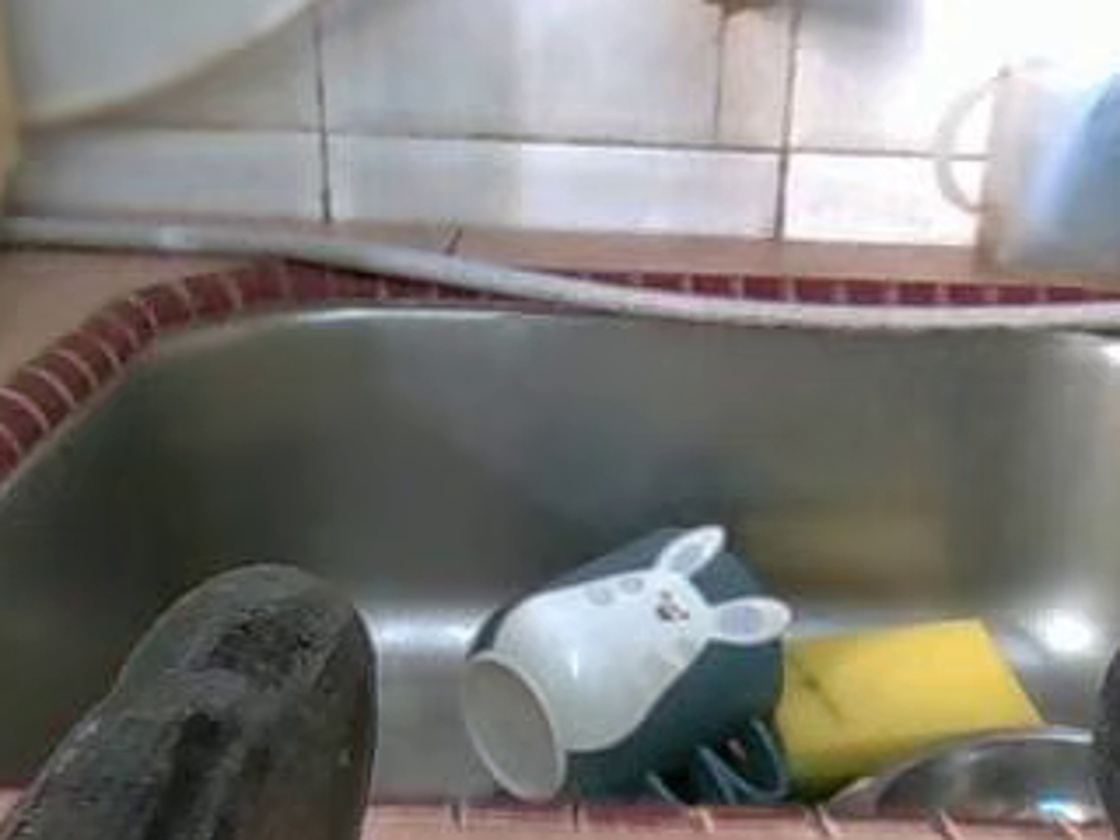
Measure the width of the cup at <614, 673> from the image. Roughly is fine. Tell me briefly.
Answer:
Somewhere near 3 inches.
Please estimate the real-world length of the cup at <614, 673>, taking its longest visible dimension. Roughly is fine. Tell me briefly.
Answer:
Best guess, 4 inches.
how far between the yellow sponge at <887, 694> and the cup at <614, 673>
Roughly is fine. Tell me briefly.
Answer:
Around 5 inches.
